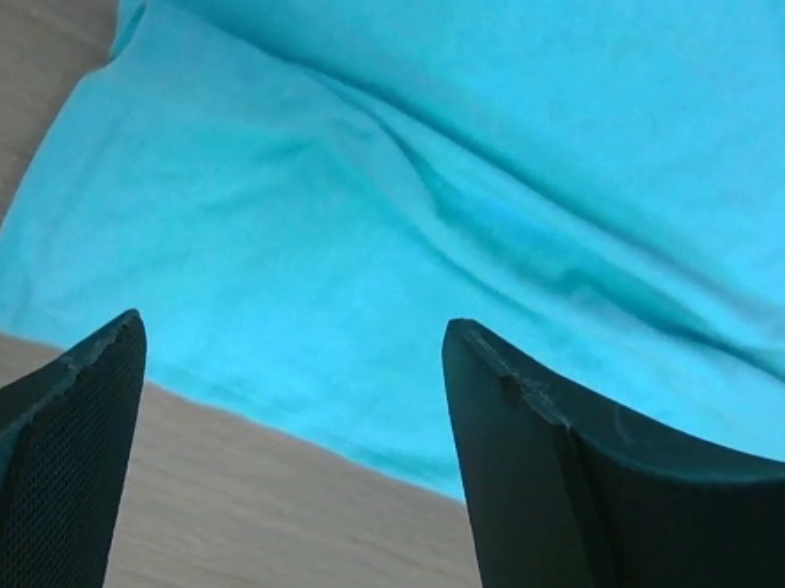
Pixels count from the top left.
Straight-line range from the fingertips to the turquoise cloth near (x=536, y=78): 0.14 m.
